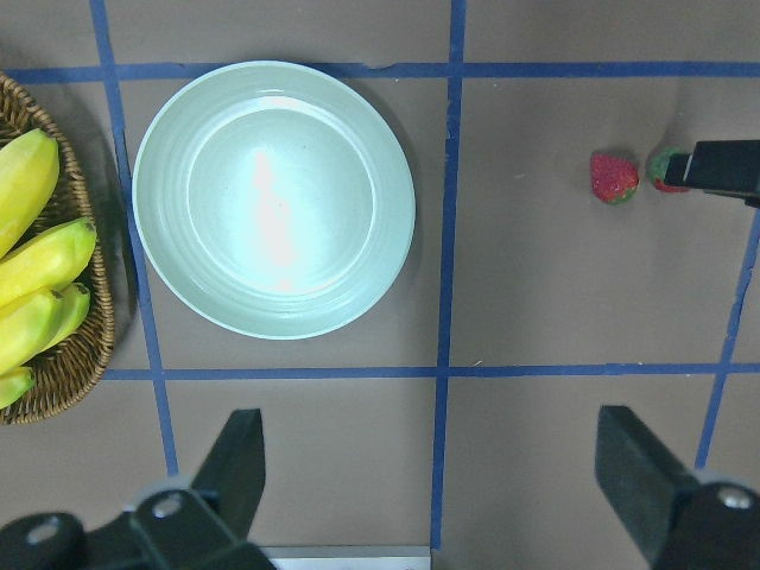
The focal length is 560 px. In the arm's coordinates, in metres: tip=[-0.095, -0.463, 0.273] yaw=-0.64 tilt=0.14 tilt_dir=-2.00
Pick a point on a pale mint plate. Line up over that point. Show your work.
Pale mint plate: at (273, 190)
Spot straight below the gripper: (402, 218)
Gap right in the picture ~ -0.092 m
Gap up in the picture ~ 0.020 m
Picture right, in the arm's axes = (cos(yaw), sin(yaw)) = (cos(-0.64), sin(-0.64)) = (0.802, -0.597)
Picture up, in the arm's axes = (-sin(yaw), cos(yaw)) = (0.597, 0.802)
Move = gap right * picture right + gap up * picture up = -0.092 * (0.802, -0.597) + 0.020 * (0.597, 0.802) = (-0.062, 0.071) m
New position = tip + move = (-0.095, -0.463) + (-0.062, 0.071) = (-0.157, -0.392) m
Distance to move = sqrt((-0.062)**2 + 0.071**2) = 0.094 m
Lined up already (within 0.02 m)? 0.094 >= 0.02, so no
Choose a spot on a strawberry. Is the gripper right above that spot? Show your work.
Strawberry: at (613, 175)
Spot straight below the gripper: (402, 218)
Gap right in the picture ~ 0.148 m
Gap up in the picture ~ 0.028 m
Picture right, in the arm's axes = (cos(yaw), sin(yaw)) = (cos(-0.64), sin(-0.64)) = (0.802, -0.597)
Picture up, in the arm's axes = (-sin(yaw), cos(yaw)) = (0.597, 0.802)
Move = gap right * picture right + gap up * picture up = 0.148 * (0.802, -0.597) + 0.028 * (0.597, 0.802) = (0.135, -0.066) m
New position = tip + move = (-0.095, -0.463) + (0.135, -0.066) = (0.040, -0.529) m
Distance to move = sqrt(0.135**2 + (-0.066)**2) = 0.150 m
Lined up (within 0.02 m)? 0.150 >= 0.02, so no
